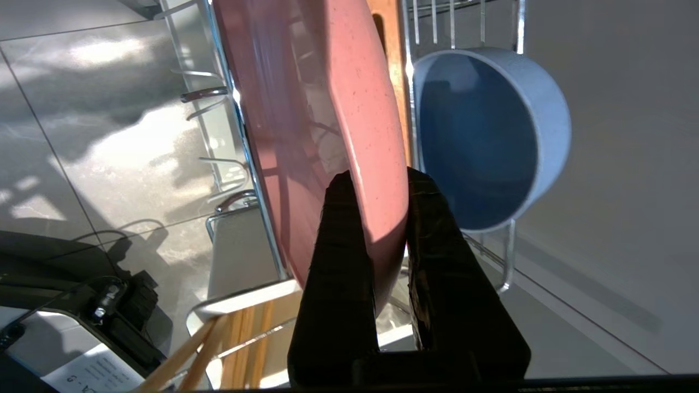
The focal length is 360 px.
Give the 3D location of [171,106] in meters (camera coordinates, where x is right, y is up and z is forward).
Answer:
(-0.328, 0.171, 0.666)

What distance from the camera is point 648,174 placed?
0.804ft

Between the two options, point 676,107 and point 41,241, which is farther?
point 41,241

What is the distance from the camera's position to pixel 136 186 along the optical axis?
696 mm

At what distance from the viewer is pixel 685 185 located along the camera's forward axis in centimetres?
22.6

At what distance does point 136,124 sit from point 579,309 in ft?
2.420

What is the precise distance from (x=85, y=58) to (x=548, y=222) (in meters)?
0.747

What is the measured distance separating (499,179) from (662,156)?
0.122 metres

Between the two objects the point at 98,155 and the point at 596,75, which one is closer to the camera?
the point at 596,75

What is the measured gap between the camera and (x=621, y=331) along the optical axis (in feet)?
0.967

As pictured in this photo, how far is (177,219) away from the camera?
73.5cm

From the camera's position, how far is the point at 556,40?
287 millimetres

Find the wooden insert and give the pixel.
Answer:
(396,66)

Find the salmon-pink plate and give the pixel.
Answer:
[328,109]

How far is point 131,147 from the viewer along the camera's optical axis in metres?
0.671

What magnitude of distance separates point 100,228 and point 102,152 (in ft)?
0.506

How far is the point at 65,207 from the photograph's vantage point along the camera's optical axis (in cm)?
66.9

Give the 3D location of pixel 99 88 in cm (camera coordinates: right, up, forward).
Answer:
(-43.9, 19.5, 62.8)

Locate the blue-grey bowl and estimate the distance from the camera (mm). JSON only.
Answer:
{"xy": [480, 136], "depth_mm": 225}

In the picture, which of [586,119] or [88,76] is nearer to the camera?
[586,119]
